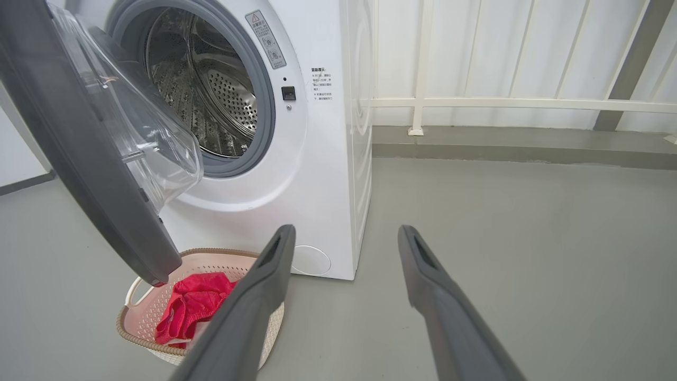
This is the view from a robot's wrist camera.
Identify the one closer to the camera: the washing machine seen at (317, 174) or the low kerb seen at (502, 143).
the washing machine
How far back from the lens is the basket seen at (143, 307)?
50.0cm
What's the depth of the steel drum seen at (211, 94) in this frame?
74.8cm
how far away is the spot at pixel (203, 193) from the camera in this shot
57.1cm
